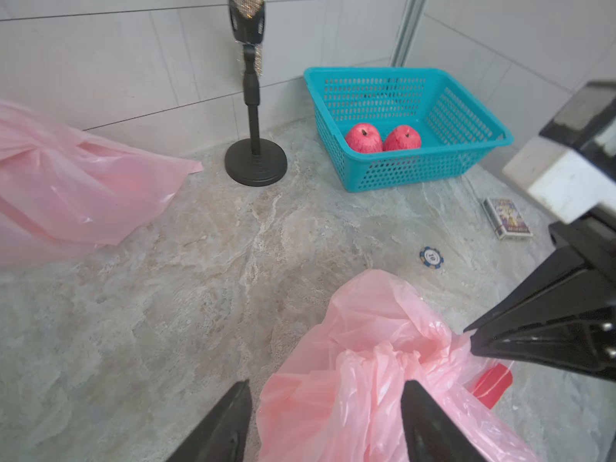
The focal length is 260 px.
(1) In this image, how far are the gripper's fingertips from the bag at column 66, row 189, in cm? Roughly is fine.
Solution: About 32 cm
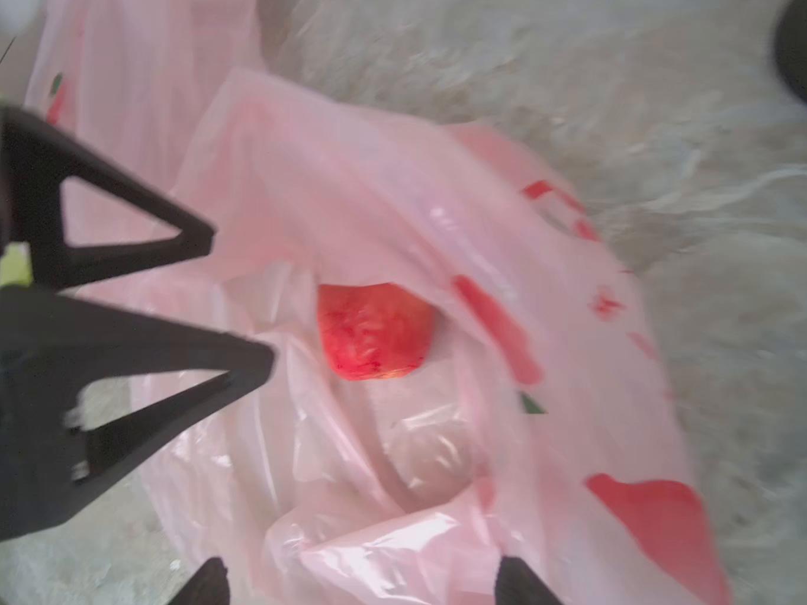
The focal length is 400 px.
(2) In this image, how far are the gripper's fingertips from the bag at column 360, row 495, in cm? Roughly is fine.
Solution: About 19 cm
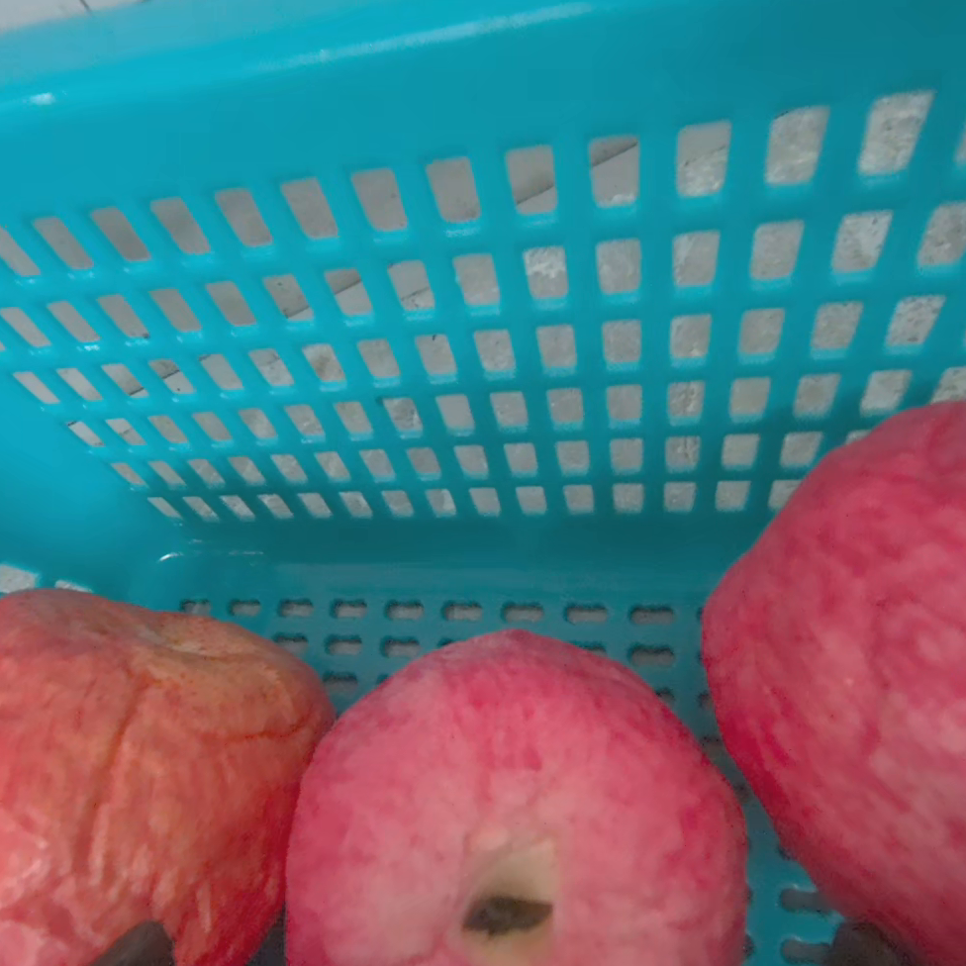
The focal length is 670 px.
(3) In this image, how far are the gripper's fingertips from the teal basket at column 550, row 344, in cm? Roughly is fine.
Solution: About 9 cm
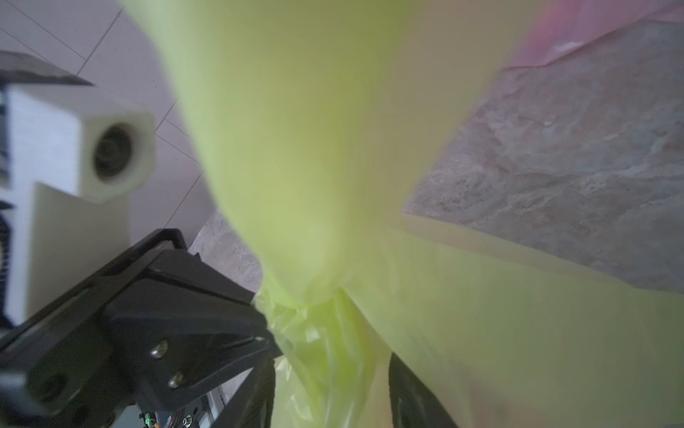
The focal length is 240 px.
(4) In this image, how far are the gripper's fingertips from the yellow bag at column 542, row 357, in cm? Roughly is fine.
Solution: About 22 cm
